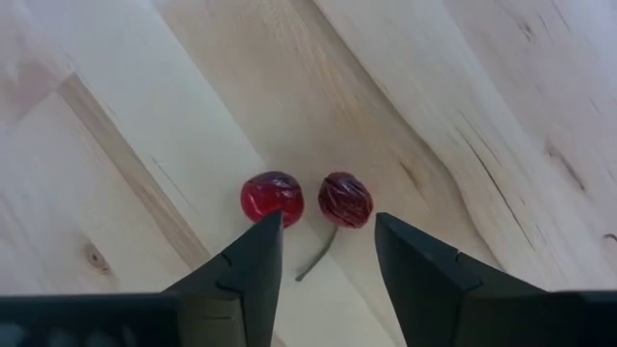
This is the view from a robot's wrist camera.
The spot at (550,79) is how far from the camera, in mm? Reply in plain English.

Relative to the camera, the spot at (550,79) sits at a depth of 111 mm.

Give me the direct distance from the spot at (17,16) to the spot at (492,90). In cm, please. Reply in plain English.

The real-world distance between the spot at (17,16) and the spot at (492,90) is approximately 19.0 cm.

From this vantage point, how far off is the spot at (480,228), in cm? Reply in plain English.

Relative to the camera, the spot at (480,228) sits at a depth of 12.2 cm.

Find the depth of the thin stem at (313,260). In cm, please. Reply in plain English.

The depth of the thin stem at (313,260) is 13.1 cm.

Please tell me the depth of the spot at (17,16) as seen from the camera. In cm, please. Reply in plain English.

The distance between the lens and the spot at (17,16) is 12.8 cm.

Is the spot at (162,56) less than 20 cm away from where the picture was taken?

Yes.

